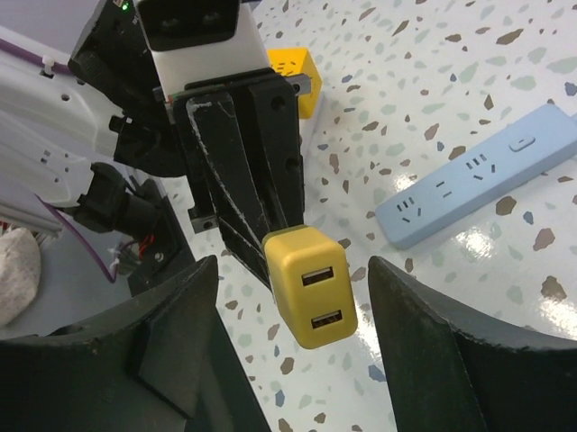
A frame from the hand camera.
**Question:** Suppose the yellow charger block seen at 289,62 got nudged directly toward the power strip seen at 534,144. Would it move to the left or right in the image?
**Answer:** right

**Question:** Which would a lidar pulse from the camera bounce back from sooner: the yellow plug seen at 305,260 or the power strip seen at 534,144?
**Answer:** the yellow plug

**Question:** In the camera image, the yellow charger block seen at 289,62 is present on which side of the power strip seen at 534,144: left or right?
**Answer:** left

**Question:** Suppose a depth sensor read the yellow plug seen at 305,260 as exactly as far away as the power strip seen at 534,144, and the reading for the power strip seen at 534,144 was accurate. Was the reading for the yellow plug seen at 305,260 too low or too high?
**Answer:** too high

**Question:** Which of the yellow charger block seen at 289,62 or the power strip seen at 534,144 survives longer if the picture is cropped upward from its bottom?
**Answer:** the yellow charger block

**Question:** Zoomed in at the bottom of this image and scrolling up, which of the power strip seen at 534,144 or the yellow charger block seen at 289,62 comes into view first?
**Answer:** the power strip

